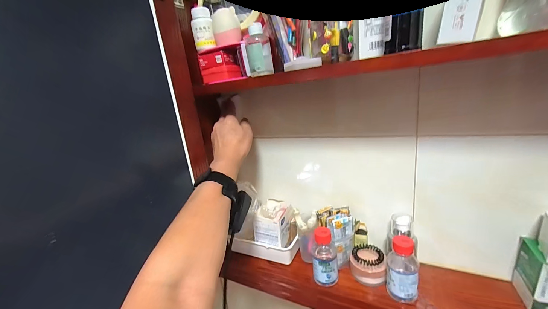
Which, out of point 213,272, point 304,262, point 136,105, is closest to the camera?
point 213,272

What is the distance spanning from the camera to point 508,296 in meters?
0.356

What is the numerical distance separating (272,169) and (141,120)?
384 mm

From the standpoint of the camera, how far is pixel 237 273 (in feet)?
1.604

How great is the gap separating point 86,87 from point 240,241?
0.431 metres

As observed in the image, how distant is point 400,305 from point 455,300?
81 millimetres

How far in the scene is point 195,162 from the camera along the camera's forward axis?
17.62 inches

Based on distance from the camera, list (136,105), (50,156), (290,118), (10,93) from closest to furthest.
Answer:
(10,93) → (50,156) → (290,118) → (136,105)

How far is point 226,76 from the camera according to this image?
0.421m

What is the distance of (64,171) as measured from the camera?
396 mm

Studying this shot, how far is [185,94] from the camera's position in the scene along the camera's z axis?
422 mm

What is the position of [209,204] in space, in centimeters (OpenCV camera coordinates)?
(-8.5, 6.6, 30.9)

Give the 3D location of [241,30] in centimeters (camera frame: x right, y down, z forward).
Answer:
(-5.9, -22.2, 42.0)

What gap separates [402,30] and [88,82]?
1.795ft

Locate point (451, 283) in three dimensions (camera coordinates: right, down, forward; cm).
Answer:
(29.6, 21.5, 39.0)

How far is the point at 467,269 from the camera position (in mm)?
409

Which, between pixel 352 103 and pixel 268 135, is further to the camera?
pixel 268 135

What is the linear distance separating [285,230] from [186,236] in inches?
10.26

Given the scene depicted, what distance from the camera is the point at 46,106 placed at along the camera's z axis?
358 mm

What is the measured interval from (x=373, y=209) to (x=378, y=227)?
35 mm

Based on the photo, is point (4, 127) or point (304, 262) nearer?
point (4, 127)

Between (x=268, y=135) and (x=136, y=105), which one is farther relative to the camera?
(x=136, y=105)

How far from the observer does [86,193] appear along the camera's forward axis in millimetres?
449
